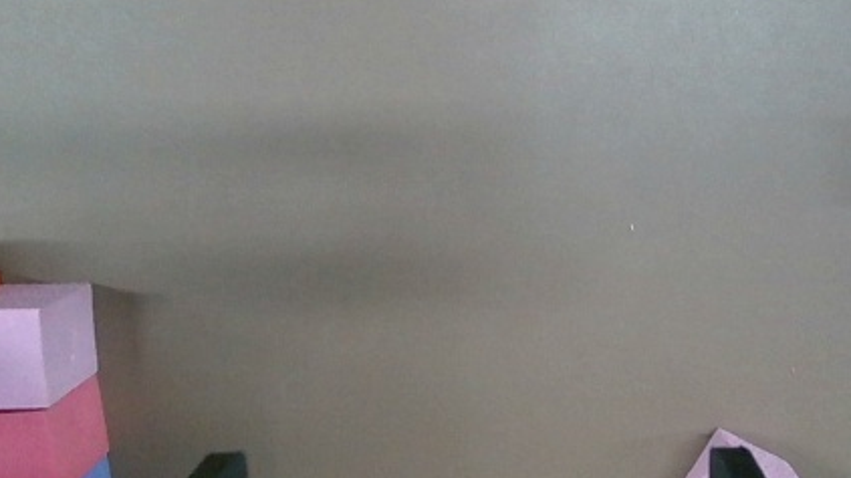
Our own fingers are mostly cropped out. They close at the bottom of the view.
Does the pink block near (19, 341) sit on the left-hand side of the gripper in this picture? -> Yes.
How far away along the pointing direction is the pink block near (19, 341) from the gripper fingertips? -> Estimated 29.6 centimeters.
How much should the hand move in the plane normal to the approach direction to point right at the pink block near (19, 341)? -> You'd move 29.4 centimeters to the left and 7.5 centimeters down.
